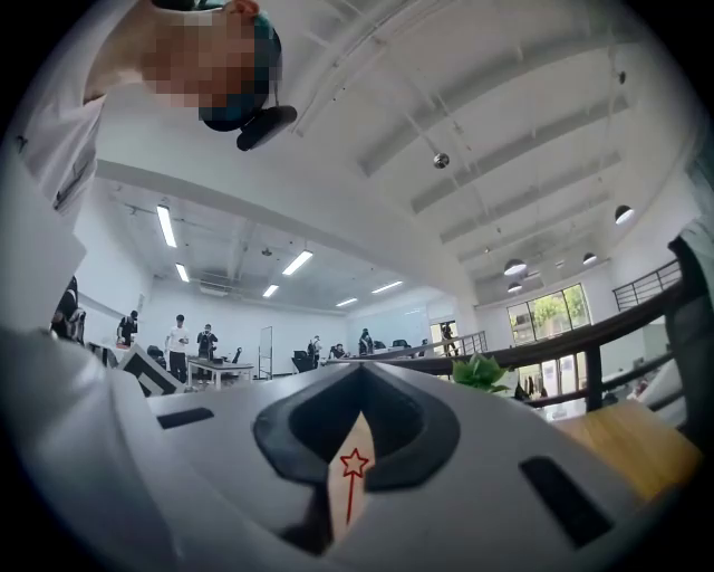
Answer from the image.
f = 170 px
From the camera's point of view, which is nearer: the point at (417,205) or the point at (378,154)? Use a full sentence. Answer: The nearer to the camera, of the point at (417,205) and the point at (378,154), is the point at (378,154).
Quick one: depth of the point at (494,210) in cm? A rough figure will do. Use a full sentence. Answer: The photo places the point at (494,210) at a depth of 326 centimetres.
What is the depth separation between the point at (368,150) and the point at (248,285), the farther of the two in cm? A rough figure will do. Use a full sentence. Answer: The point at (248,285) is more remote from the camera than the point at (368,150) by 285 centimetres.
